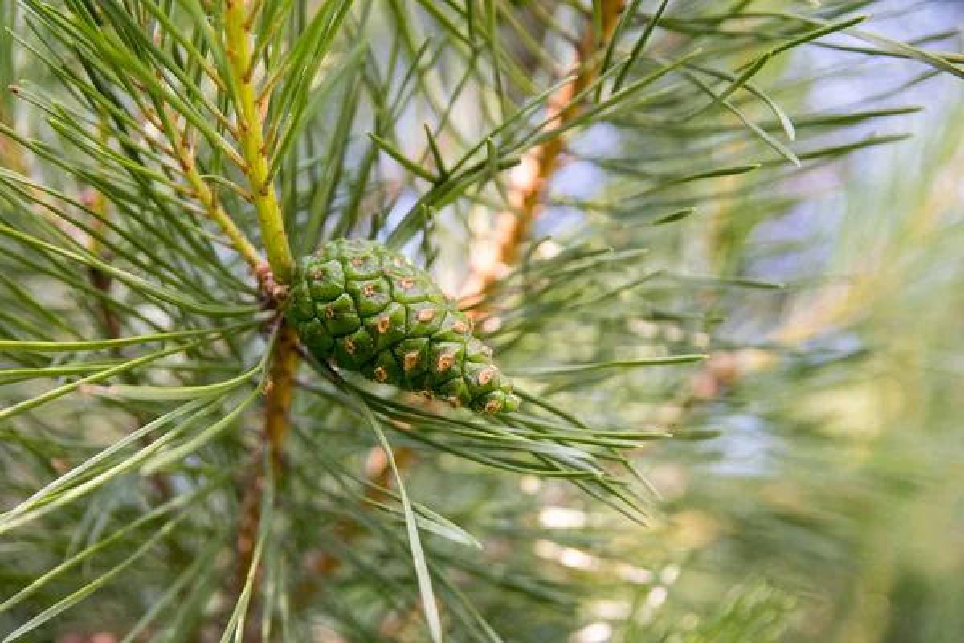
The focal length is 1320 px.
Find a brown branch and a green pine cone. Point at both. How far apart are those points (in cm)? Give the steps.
Brown branch: pixel (270, 442), depth ≈ 27.4 cm
Green pine cone: pixel (392, 325), depth ≈ 22.5 cm
Difference across the image ≈ 3.8 cm
Depth difference = 27.4 - 22.5 = 4.9 cm
Straight-line distance = √(difference across the image² + depth difference²) = √(3.8² + 4.9²) = 6.2 cm
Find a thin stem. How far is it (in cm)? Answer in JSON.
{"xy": [216, 206], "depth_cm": 23.3}
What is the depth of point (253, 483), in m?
0.291
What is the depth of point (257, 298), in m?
0.248
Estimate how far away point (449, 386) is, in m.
0.224
